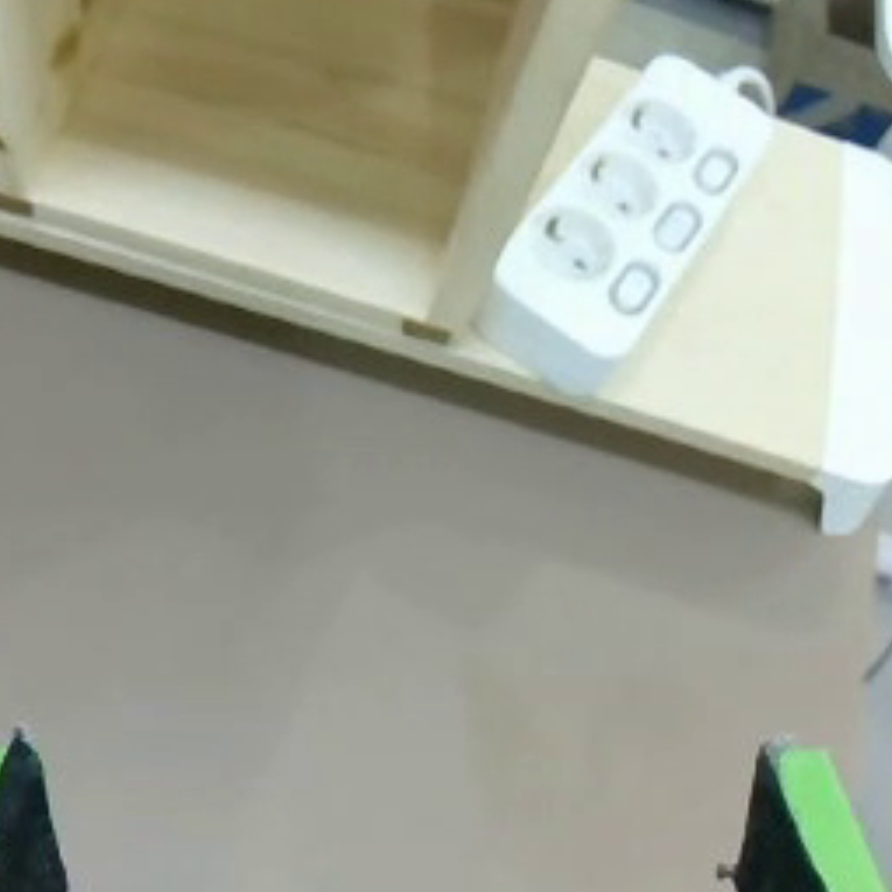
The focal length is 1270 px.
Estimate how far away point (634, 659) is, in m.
0.56
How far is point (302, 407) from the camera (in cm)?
58.6
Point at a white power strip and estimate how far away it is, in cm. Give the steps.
Location: (592, 271)
Edges: (568, 168), (694, 257)
Span in pixels = √((694 − 568)² + (257 − 168)²) = 154 px
Real span ≈ 7.0 cm
Depth = focal length × real span / span in pixels = 1270 × 7.0 / 154 = 57.7 cm
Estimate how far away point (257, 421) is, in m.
0.58
